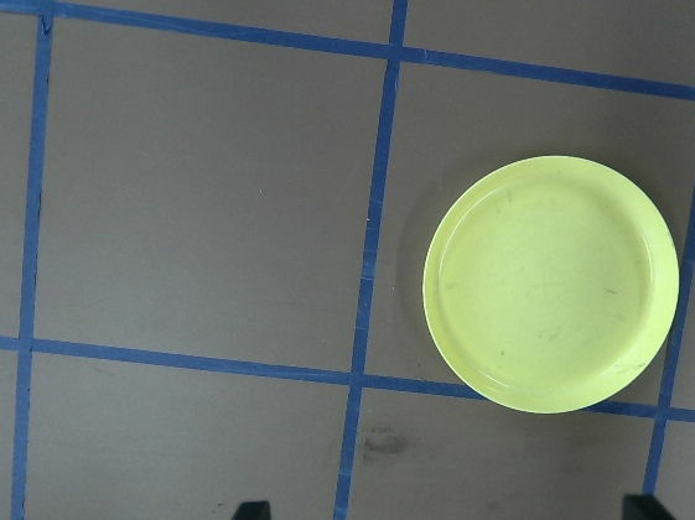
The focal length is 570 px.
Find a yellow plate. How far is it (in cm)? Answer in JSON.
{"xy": [551, 265], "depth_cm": 42.4}
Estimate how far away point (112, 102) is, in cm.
40.3
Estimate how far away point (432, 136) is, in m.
0.413
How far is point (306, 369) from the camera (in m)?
0.431
